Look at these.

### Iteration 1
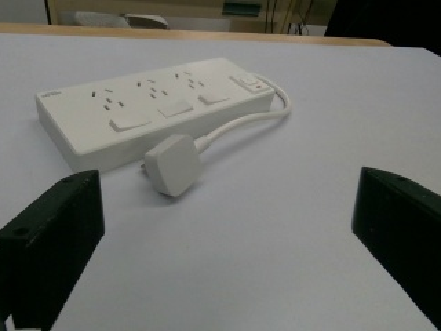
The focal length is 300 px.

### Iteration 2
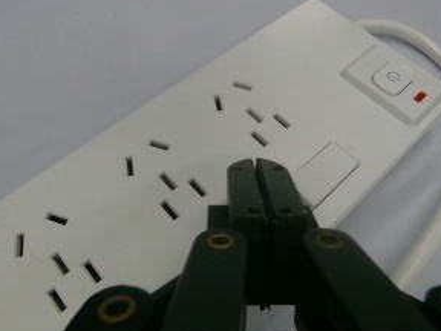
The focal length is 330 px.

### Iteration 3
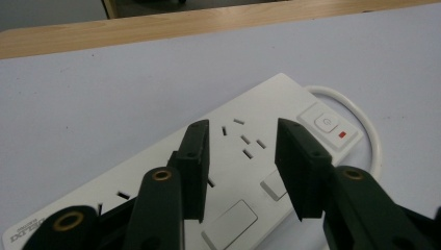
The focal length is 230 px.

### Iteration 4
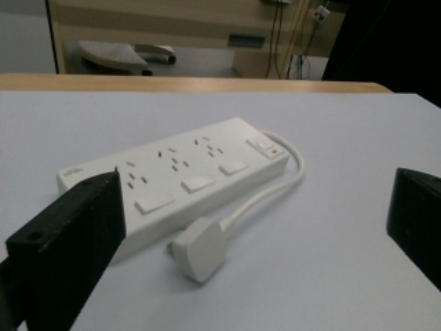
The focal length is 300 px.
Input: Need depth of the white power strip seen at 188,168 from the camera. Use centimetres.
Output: 27.7 cm.
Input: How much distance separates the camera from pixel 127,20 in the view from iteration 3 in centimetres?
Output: 31.9 cm.
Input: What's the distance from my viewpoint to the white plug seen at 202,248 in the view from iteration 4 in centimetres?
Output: 20.7 cm.
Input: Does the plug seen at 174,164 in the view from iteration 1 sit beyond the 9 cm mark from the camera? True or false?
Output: True.
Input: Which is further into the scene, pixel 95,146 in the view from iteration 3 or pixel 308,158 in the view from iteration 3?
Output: Pixel 95,146 in the view from iteration 3.
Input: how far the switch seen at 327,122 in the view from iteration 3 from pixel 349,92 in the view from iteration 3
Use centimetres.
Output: 8.5 cm.
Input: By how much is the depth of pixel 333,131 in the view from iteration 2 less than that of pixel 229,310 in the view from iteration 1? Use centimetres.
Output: 3.3 cm.
